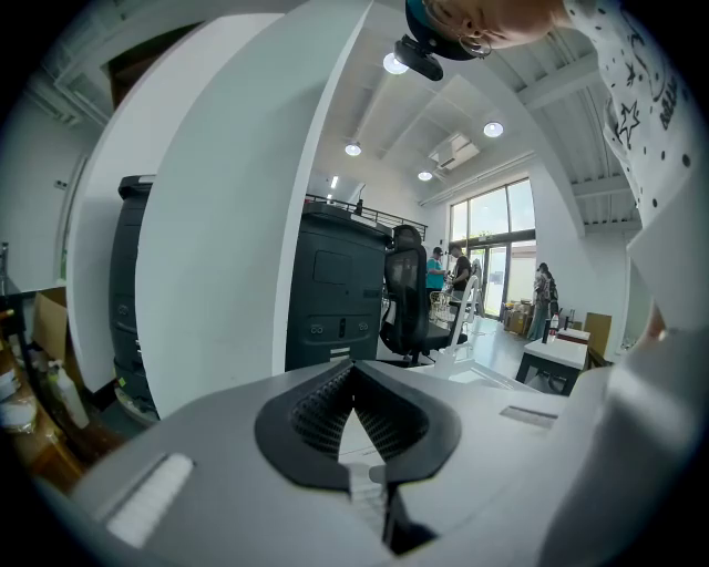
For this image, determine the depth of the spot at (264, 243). Around 17.2 cm.
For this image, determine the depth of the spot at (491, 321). Around 394.2 cm.
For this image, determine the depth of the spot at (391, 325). Around 106.8 cm.
